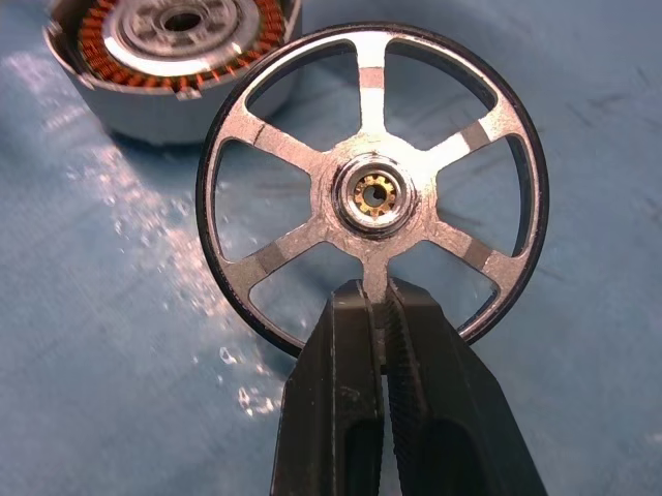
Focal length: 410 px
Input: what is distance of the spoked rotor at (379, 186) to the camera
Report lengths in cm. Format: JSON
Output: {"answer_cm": 9.7}
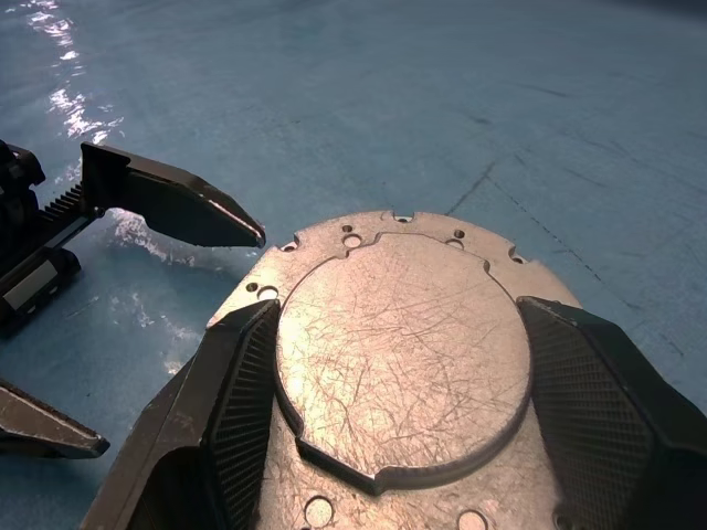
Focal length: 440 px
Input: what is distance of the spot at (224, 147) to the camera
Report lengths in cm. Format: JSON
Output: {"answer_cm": 24.2}
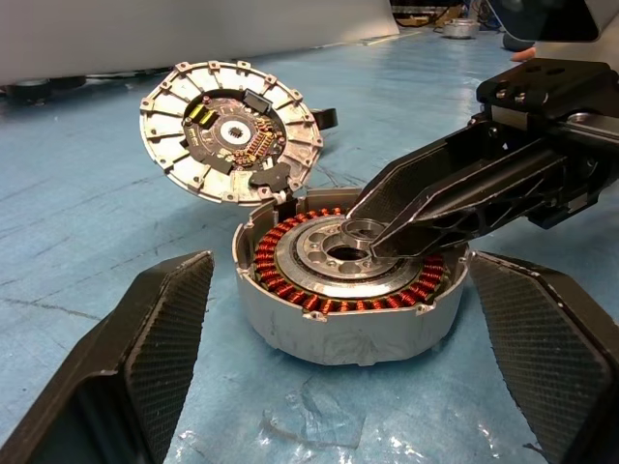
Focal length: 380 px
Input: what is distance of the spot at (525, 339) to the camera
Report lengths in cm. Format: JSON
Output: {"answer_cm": 7.5}
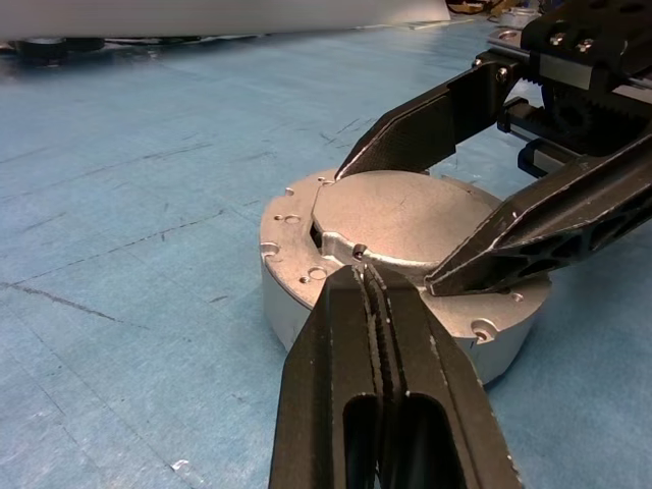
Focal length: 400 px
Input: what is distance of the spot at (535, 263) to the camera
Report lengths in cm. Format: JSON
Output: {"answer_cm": 10.5}
